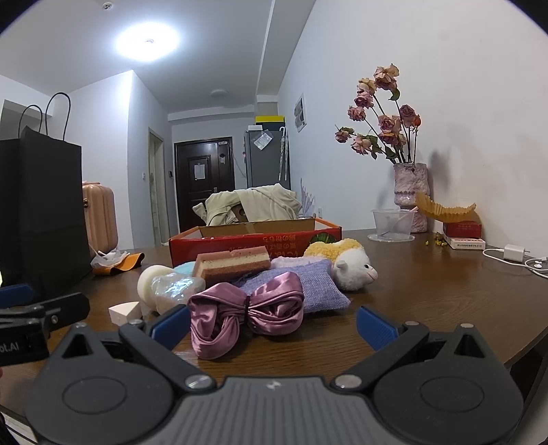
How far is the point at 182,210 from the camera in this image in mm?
4781

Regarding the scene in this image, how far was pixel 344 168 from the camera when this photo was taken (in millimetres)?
1540

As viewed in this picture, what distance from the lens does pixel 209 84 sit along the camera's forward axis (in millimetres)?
3218

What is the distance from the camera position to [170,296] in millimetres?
252

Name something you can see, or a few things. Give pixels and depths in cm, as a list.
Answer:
- mauve satin scrunchie [247, 312]: 24.1 cm

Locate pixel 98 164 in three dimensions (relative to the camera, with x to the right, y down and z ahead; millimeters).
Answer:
(-2141, -1003, 2419)

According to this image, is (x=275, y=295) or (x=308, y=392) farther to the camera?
(x=275, y=295)

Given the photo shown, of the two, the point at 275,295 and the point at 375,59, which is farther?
the point at 375,59

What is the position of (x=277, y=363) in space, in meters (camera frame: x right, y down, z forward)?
(0.001, 0.098, 0.199)

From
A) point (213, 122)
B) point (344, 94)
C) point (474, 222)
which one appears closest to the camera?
point (474, 222)

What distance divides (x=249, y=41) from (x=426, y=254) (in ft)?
9.71

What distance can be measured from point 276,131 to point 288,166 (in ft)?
1.68

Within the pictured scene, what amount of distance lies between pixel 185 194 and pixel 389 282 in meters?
4.92

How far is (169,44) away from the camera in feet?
6.46

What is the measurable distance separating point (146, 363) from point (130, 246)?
3.12m

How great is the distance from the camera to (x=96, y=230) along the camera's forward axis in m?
0.63

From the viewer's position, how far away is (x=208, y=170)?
4.73m

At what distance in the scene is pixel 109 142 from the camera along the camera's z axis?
2.40 metres
